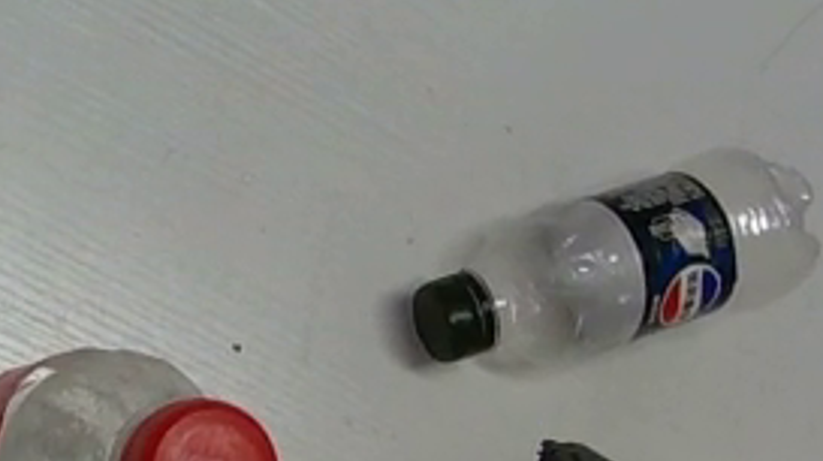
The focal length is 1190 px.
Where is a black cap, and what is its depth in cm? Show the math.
Position in the image: (456, 323)
Edge pixels: (441, 277), (468, 357)
Span in pixels = √((468 − 441)² + (357 − 277)²) = 84 px
Physical span ≈ 3.0 cm
Distance = focal length × physical span / span in pixels = 1190 × 3.0 / 84 = 42.5 cm
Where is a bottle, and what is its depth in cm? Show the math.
Position in the image: (589, 275)
Edge pixels: (415, 323), (805, 207)
Span in pixels = √((805 − 415)² + (323 − 207)²) = 407 px
Physical span ≈ 15.2 cm
Distance = focal length × physical span / span in pixels = 1190 × 15.2 / 407 = 44.4 cm
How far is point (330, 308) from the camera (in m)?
0.424
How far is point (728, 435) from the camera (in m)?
0.489
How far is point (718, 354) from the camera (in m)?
0.494
